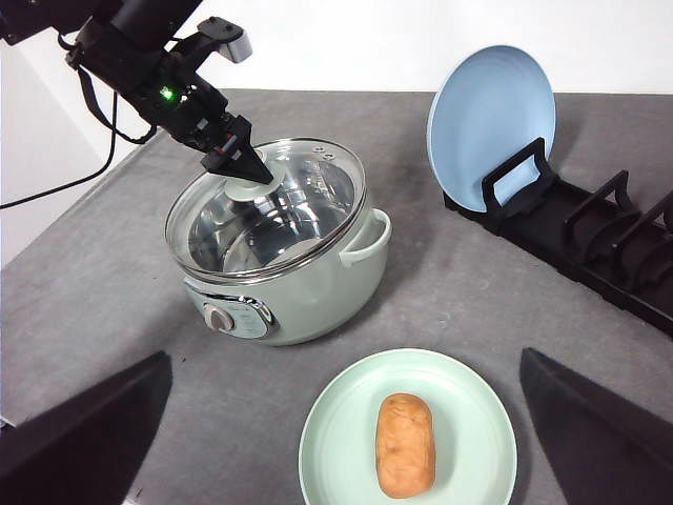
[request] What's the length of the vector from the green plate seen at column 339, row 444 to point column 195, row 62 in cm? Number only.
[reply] 39.4
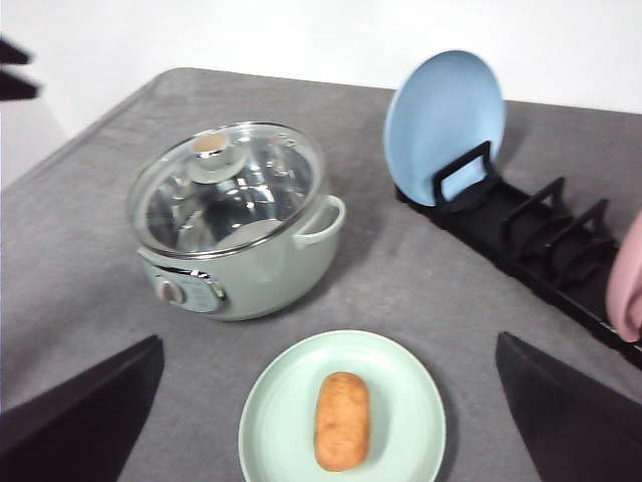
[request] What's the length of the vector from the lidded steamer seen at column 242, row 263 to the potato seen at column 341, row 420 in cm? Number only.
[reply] 18.3
